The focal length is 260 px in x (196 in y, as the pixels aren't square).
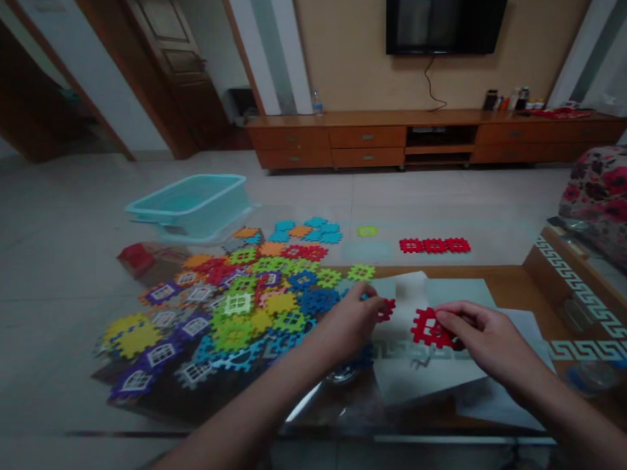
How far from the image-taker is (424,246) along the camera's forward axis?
0.590 m

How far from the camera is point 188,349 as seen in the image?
51.8cm

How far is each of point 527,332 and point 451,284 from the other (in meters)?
0.403

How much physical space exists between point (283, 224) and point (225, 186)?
0.200 meters

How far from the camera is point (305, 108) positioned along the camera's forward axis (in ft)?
6.178

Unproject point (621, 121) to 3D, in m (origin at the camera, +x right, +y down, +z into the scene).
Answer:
(2.013, -0.969, 1.197)

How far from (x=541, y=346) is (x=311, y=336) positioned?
0.695 metres

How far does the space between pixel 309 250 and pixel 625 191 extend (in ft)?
3.652

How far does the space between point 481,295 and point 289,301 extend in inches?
14.66

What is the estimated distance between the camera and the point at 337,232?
70.3cm

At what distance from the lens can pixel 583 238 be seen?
3.257ft

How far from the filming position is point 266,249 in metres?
0.688

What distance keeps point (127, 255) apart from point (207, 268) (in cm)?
86.6

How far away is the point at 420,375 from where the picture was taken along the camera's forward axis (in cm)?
58.1

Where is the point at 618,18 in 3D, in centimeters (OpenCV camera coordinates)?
(170.7, -162.7, 91.9)

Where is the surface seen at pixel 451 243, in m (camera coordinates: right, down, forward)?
(0.323, 0.031, 0.576)

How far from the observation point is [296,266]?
621 millimetres

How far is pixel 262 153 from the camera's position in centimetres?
187.2
